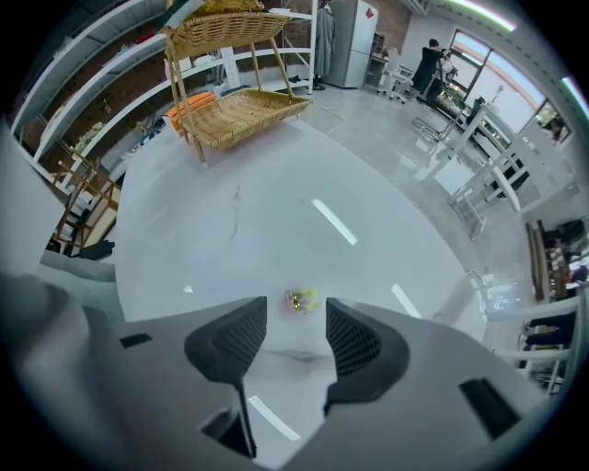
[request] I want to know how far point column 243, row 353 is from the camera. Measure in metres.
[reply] 0.070 m
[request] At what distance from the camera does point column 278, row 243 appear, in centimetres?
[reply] 16.6 cm
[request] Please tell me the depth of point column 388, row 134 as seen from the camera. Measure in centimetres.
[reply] 100.4 cm
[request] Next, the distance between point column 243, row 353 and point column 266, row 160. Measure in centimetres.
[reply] 25.5 cm
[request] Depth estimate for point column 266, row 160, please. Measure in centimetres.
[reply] 22.2 cm
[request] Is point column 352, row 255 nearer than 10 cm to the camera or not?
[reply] no
